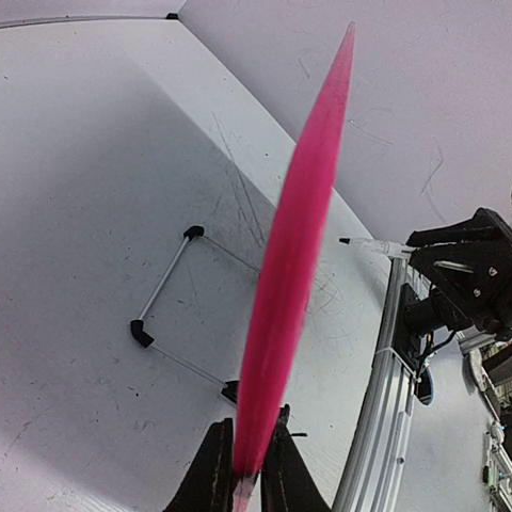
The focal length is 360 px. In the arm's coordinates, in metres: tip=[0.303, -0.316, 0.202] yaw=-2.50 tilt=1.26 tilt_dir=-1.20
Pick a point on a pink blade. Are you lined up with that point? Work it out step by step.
Pink blade: pixel (292, 255)
Spot straight below the gripper: (76, 461)
Gap right in the image ~ -0.043 m (measured in the arm's xy plane; from this camera angle, the point appears right of the landing spot)
Gap up in the image ~ 0.004 m
Image right, in the arm's axes = (cos(yaw), sin(yaw)) = (cos(-2.50), sin(-2.50)) = (-0.801, -0.598)
Image up, in the arm's axes = (-sin(yaw), cos(yaw)) = (0.598, -0.801)
Move = gap right * image right + gap up * image up = -0.043 * (-0.801, -0.598) + 0.004 * (0.598, -0.801) = (0.037, 0.023) m
New position = tip + move = (0.303, -0.316) + (0.037, 0.023) = (0.340, -0.293) m
Distance to move = sqrt(0.037**2 + 0.023**2) = 0.044 m
Lined up (within 0.02 m)? 0.044 >= 0.02, so no
